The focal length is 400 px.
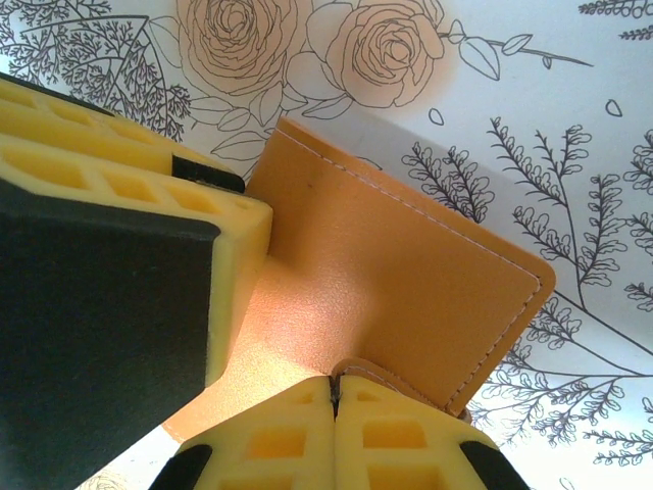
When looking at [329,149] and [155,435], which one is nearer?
[329,149]

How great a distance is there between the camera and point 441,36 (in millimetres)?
93

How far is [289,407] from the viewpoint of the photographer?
74mm

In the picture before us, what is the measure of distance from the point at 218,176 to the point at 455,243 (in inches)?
2.33

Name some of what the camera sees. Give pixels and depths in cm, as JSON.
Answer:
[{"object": "holder", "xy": [388, 256], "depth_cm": 9.2}]

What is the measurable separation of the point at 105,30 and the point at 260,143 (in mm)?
61

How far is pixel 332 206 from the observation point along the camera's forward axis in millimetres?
94

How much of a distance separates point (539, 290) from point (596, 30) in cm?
5.7

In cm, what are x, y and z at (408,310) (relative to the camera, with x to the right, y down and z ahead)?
(1.8, 1.5, 9.3)

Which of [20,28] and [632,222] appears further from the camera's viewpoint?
[20,28]

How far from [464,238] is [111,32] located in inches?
4.64

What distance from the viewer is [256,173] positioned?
0.10 m

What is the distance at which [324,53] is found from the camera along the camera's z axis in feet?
0.33

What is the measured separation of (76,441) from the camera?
0.06m

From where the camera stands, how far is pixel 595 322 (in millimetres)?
97

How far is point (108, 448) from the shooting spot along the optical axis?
2.74 inches

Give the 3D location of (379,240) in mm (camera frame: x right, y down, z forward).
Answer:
(11, -1, 92)

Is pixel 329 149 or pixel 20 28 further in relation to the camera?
pixel 20 28
